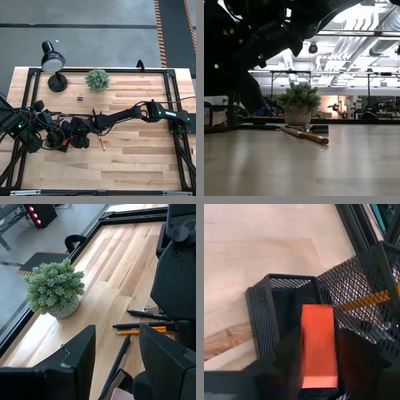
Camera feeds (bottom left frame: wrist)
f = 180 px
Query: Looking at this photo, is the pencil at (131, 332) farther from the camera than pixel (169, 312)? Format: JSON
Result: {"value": true}
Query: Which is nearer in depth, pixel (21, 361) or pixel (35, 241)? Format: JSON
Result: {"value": "pixel (21, 361)"}
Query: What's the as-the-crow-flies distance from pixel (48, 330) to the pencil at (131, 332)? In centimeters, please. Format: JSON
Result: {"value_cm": 22.9}
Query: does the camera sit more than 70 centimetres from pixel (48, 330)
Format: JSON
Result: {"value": false}
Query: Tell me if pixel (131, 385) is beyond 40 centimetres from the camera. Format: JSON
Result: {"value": false}
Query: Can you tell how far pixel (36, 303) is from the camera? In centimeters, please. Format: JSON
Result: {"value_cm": 41.4}
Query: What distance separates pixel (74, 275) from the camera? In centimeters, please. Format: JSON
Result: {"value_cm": 42.1}
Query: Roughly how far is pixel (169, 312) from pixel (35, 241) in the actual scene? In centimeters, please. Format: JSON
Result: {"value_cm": 335.2}
